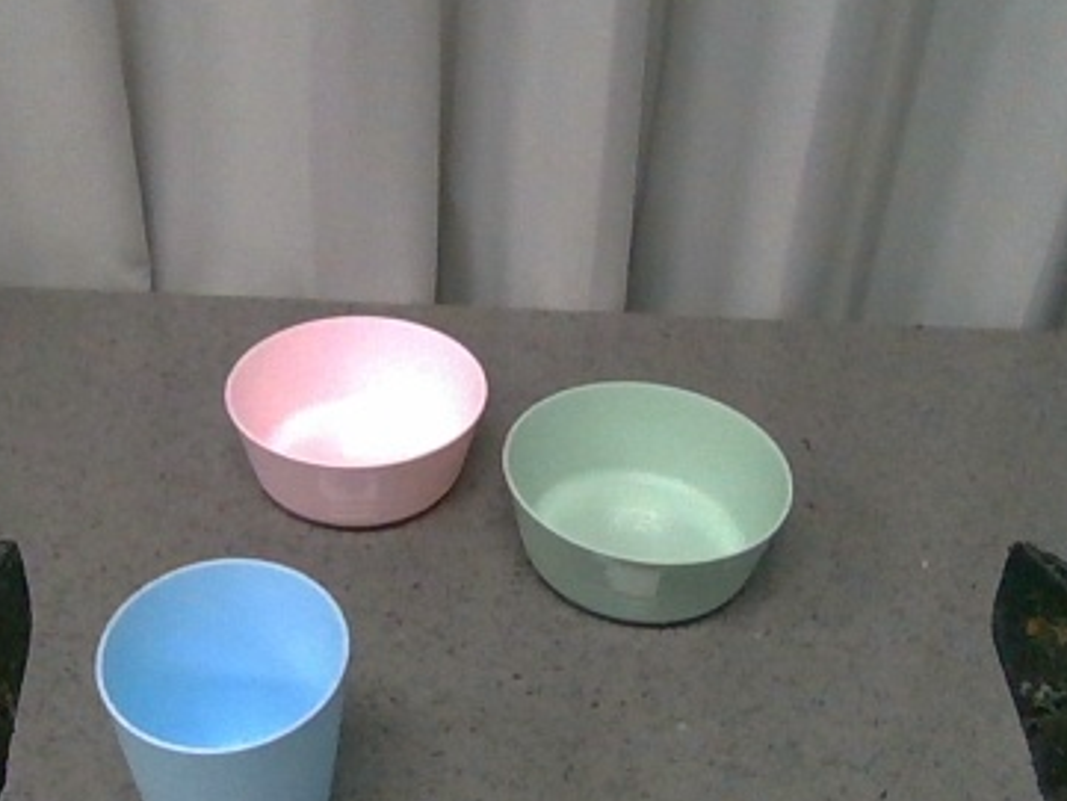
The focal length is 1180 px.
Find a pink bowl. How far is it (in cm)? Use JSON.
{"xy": [353, 412], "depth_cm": 59.9}
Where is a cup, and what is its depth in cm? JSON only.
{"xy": [223, 657], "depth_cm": 40.7}
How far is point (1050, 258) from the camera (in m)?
0.671
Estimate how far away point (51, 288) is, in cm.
71.7
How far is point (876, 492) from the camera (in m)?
0.551
